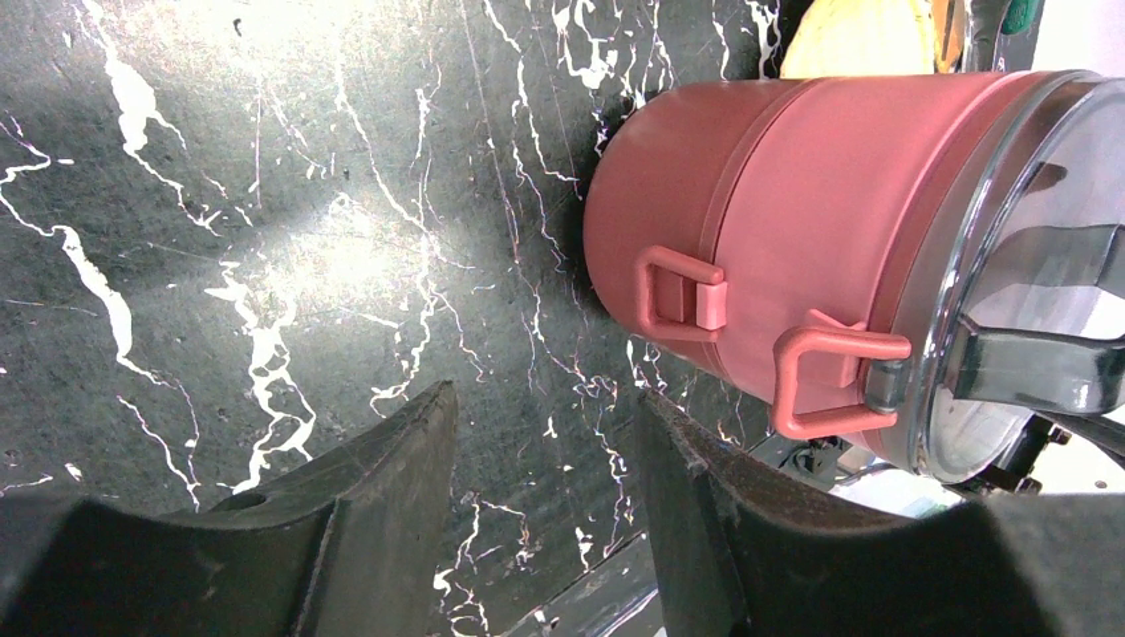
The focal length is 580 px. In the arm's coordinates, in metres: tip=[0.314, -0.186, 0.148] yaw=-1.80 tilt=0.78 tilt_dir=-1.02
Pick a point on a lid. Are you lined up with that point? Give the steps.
Lid: pixel (982, 372)
Spot straight below the gripper: (373, 275)
Error right in the image ≈ 0.114 m
Error up in the image ≈ -0.001 m
Image right, in the arm's axes = (cos(yaw), sin(yaw)) = (cos(-1.80), sin(-1.80)) = (-0.227, -0.974)
Image up, in the arm's axes = (-sin(yaw), cos(yaw)) = (0.974, -0.227)
Move = error right × image right + error up × image up = 0.114 × (-0.227, -0.974) + (-0.001) × (0.974, -0.227) = (-0.027, -0.111) m
New position = tip + move = (0.314, -0.186) + (-0.027, -0.111) = (0.287, -0.297) m
Length of the move = √((-0.027)² + (-0.111)²) = 0.114 m
Lined up (within 0.02 m)? 0.114 ≥ 0.02, so no
